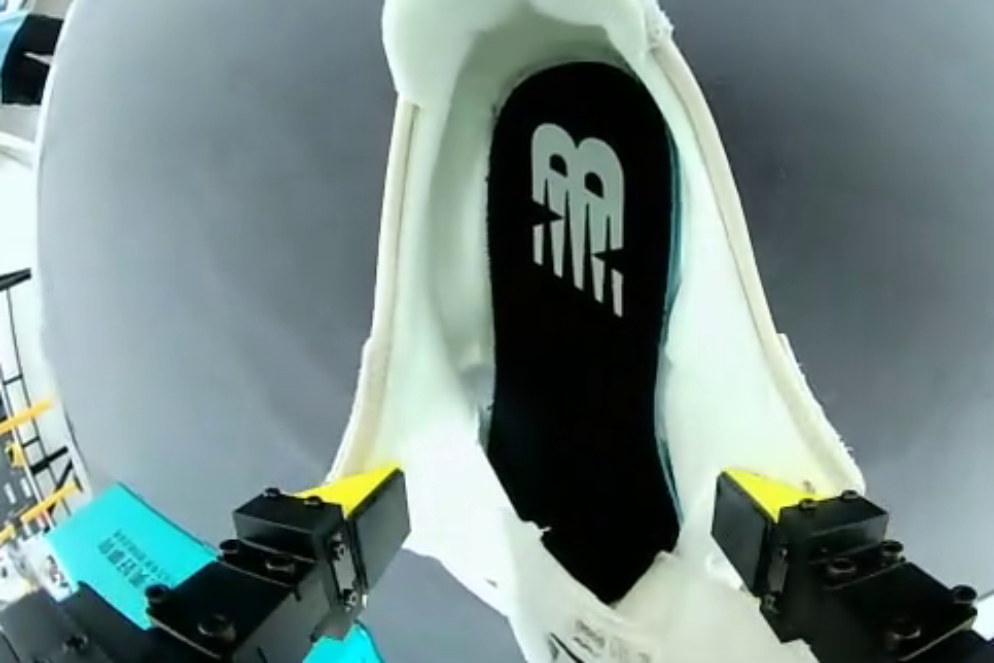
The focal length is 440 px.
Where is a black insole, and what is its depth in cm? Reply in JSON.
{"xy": [581, 165], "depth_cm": 12.9}
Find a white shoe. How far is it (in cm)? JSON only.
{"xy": [569, 254], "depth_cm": 13.8}
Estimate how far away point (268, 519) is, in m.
0.06
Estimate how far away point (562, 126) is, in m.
0.13
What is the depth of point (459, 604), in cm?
23.0
